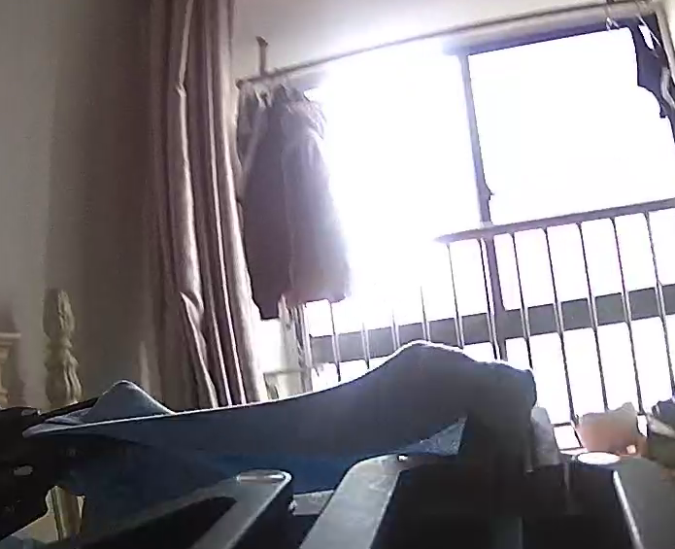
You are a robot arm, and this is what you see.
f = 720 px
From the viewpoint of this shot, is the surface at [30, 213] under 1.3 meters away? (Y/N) N
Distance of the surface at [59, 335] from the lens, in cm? 182.8 centimeters
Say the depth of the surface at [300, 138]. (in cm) 257.6 centimeters
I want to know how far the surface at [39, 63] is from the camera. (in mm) 1962 millimeters
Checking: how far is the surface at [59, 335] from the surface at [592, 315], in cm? 181.9 centimeters
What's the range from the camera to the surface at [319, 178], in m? 2.586 meters
